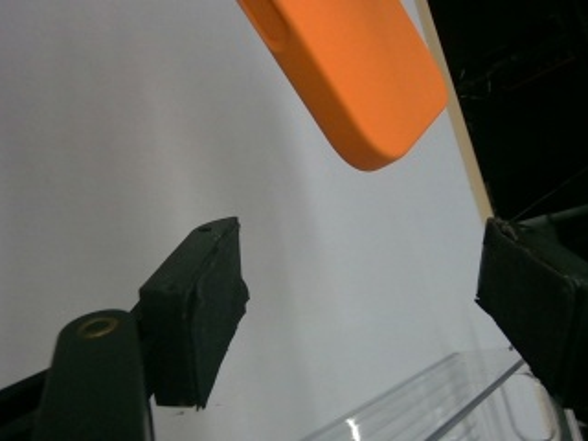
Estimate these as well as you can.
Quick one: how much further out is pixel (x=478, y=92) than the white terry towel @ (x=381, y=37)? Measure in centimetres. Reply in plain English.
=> This photo doesn't show any white terry towel.
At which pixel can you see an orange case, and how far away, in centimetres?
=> (x=361, y=74), 10.7 cm
